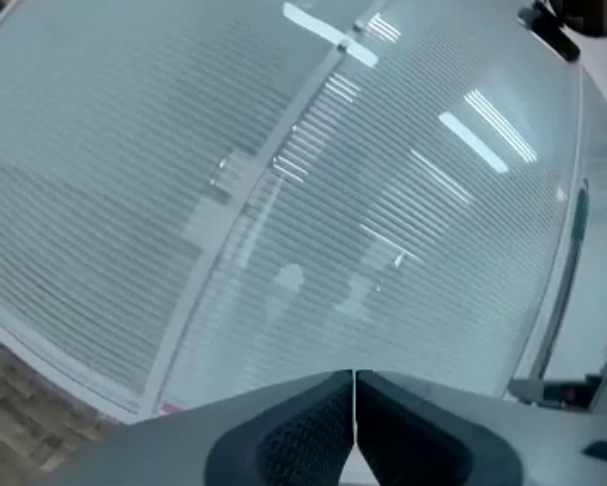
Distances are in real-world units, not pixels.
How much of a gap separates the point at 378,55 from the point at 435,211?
46.7cm

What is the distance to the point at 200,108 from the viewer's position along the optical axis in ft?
1.780

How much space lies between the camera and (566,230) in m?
0.733

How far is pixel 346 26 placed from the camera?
0.590 meters

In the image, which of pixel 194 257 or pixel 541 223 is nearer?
pixel 194 257

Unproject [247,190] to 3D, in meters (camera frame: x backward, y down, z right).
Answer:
(-0.563, -0.113, -0.124)

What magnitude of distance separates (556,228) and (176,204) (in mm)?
1270

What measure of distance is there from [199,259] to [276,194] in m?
0.217

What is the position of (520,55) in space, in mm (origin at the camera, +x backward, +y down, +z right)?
(-704, -809, 865)

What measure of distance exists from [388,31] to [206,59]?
51.6cm

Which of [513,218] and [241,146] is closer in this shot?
[241,146]

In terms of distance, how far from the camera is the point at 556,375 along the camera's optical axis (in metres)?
0.737

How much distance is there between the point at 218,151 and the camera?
0.551m

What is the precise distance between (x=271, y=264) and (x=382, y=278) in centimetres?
27.2

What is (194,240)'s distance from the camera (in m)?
0.548

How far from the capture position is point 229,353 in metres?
0.567

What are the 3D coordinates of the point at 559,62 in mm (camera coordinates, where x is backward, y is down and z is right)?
(-757, -955, 1247)

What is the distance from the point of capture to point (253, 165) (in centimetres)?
56.4

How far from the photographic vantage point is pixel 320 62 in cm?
58.2

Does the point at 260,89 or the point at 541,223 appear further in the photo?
the point at 541,223

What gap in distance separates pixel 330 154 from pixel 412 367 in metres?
0.609
